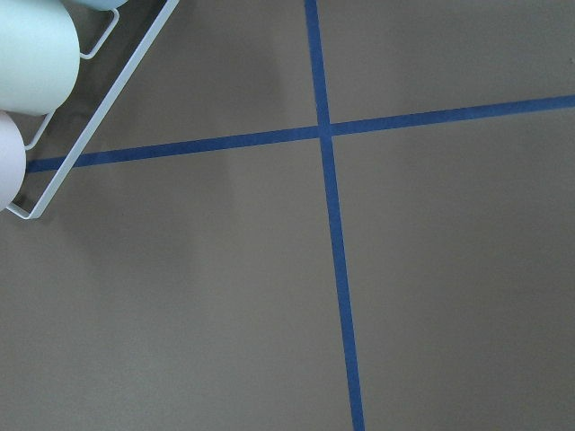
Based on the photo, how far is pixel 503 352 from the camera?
1.153ft

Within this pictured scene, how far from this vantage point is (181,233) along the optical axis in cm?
34.5

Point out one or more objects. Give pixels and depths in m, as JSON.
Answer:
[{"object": "cup rack", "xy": [41, 130], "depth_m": 0.334}]

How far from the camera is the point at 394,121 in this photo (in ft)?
1.115

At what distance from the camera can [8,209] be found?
0.343 m

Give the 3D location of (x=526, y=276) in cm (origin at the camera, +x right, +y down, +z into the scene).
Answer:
(19.9, 4.8, 34.8)

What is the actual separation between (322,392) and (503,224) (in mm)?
206

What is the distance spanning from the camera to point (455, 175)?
13.49 inches

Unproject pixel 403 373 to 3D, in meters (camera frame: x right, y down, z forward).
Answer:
(0.098, 0.132, 0.352)

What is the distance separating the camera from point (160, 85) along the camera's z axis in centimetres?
33.8

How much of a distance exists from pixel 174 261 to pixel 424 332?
0.217 metres

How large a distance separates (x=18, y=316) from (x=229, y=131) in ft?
0.772

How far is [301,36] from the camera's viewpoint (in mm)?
336

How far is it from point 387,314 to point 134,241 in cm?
21.9

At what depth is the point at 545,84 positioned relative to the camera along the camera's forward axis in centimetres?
33.8
